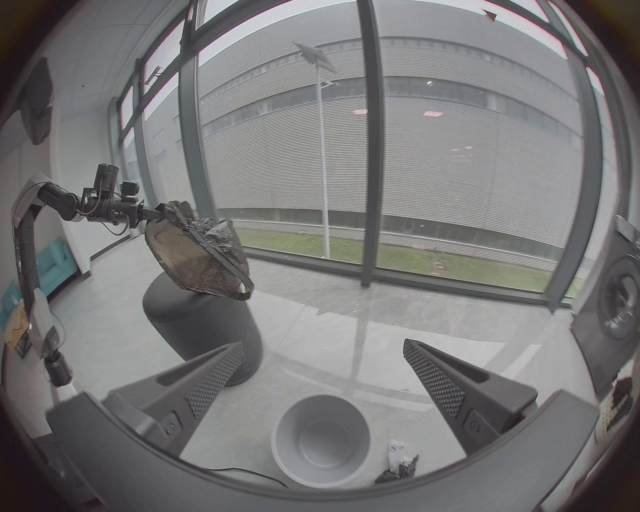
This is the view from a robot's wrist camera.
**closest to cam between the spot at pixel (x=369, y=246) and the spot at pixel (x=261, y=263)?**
the spot at pixel (x=369, y=246)

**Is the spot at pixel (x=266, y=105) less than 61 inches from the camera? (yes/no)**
yes

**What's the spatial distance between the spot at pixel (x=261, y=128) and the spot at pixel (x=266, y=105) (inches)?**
5.9 inches

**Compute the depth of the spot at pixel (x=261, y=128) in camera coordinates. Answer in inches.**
35.5 inches

